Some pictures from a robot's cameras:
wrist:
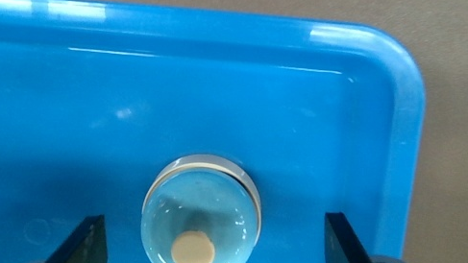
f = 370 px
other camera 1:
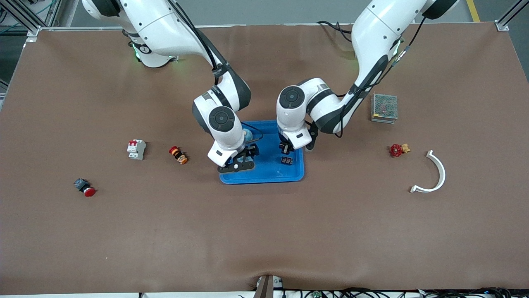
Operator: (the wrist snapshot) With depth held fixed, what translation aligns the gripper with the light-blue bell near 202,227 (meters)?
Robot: left: 0.006, down: 0.008
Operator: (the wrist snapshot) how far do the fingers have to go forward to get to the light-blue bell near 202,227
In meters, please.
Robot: 0.007
